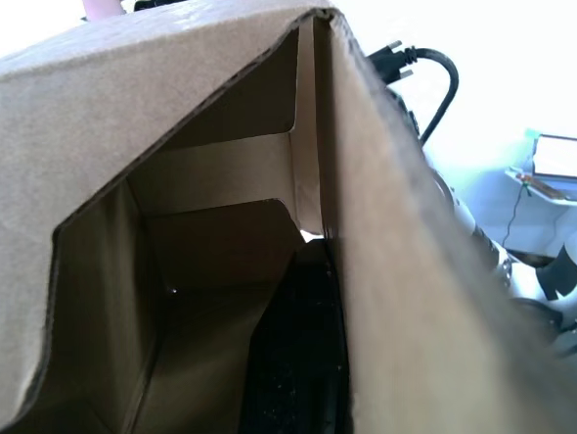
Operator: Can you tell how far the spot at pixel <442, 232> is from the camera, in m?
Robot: 0.039 m
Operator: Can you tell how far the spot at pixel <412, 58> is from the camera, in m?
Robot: 0.214 m
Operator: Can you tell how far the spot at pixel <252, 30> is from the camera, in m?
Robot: 0.048 m
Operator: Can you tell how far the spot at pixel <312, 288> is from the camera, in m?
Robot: 0.069 m
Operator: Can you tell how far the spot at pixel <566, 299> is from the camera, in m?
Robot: 0.333 m
